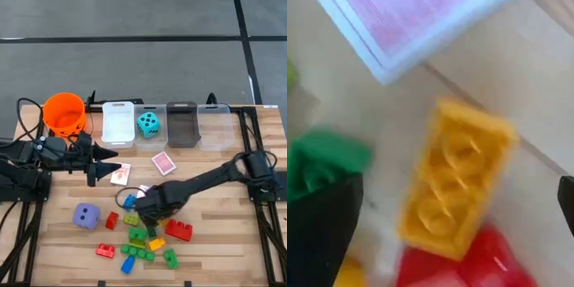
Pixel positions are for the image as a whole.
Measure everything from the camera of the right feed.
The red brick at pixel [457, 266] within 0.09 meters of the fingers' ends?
yes
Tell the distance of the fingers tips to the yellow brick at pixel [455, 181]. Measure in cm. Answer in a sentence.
Right now, the yellow brick at pixel [455, 181] is 0.3 centimeters from the gripper tips.
